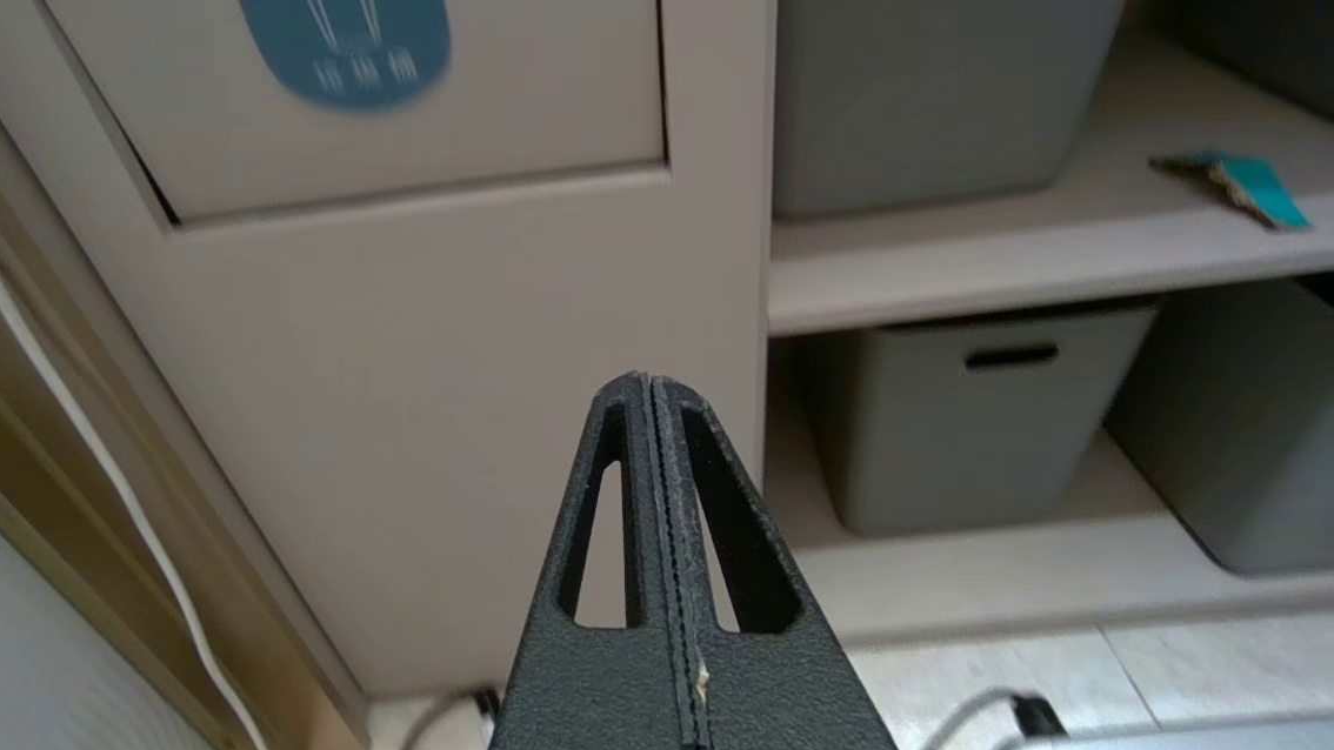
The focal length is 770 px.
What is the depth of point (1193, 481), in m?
0.784
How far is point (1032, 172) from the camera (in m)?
0.565
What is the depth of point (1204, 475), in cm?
76.7
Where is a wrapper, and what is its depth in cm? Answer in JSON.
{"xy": [1234, 187], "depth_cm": 53.0}
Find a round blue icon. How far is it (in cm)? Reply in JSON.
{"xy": [345, 46], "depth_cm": 38.2}
